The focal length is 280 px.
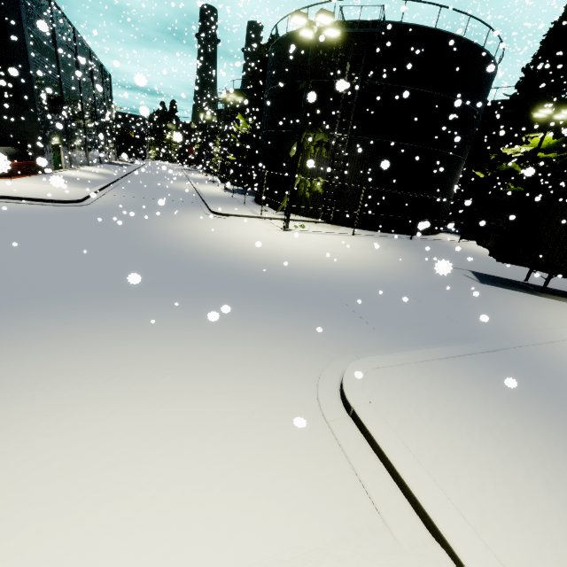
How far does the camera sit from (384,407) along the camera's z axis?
4.50 meters

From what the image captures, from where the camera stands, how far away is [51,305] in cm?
634

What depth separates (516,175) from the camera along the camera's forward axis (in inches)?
1009

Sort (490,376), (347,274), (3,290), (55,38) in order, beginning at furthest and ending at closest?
1. (55,38)
2. (347,274)
3. (3,290)
4. (490,376)

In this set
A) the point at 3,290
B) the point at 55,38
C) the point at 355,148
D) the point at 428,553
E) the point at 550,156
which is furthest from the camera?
the point at 55,38

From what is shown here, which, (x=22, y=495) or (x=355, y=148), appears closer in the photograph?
(x=22, y=495)

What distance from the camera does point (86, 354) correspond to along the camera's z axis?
5.04 metres

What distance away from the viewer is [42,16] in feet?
82.1

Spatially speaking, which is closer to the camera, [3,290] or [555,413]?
[555,413]

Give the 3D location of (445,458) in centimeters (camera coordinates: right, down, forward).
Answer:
(215, 233, 378)

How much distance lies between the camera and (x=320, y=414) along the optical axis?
4.51 meters

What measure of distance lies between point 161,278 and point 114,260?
2.09m

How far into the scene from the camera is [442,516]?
307 cm

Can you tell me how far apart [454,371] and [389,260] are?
926 centimetres

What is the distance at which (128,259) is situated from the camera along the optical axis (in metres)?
9.55

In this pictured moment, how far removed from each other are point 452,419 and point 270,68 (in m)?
27.0

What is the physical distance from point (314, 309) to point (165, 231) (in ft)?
29.7

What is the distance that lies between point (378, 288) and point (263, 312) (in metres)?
4.97

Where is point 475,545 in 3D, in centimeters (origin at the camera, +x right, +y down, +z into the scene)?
(193, 263, 285)

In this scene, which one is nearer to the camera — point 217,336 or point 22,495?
point 22,495

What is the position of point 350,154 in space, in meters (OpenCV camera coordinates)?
(4.62, -8.91, 19.59)

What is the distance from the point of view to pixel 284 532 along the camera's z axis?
299 centimetres

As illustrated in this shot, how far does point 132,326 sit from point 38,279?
141 inches
